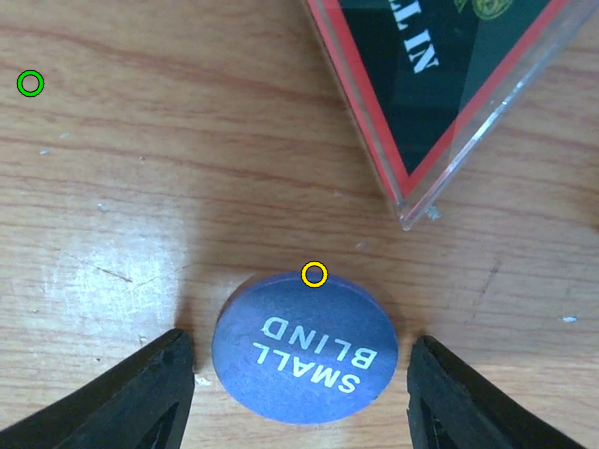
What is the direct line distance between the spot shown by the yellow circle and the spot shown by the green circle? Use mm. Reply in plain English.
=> My estimate is 71mm.
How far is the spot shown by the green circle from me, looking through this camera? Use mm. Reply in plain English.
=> 72mm from the camera.
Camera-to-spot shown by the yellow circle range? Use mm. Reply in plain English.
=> Maybe 86mm.
